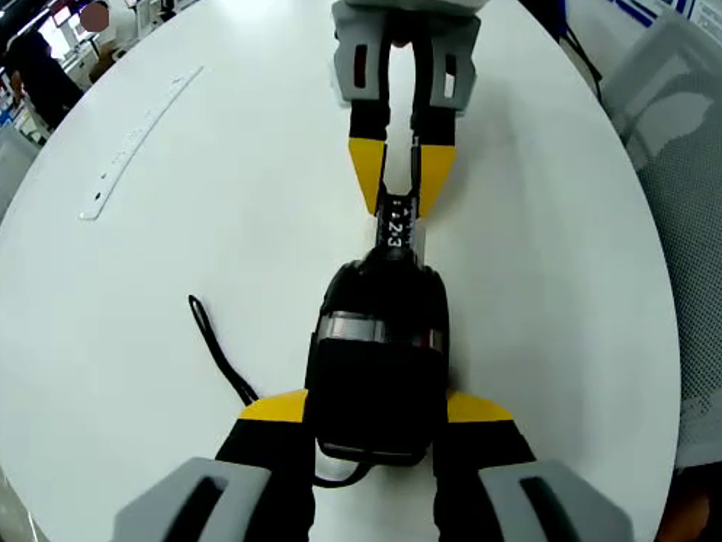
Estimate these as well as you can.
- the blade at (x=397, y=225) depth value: 191mm
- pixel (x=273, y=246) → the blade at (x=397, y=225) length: 91mm
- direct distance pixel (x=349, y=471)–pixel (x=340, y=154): 236mm
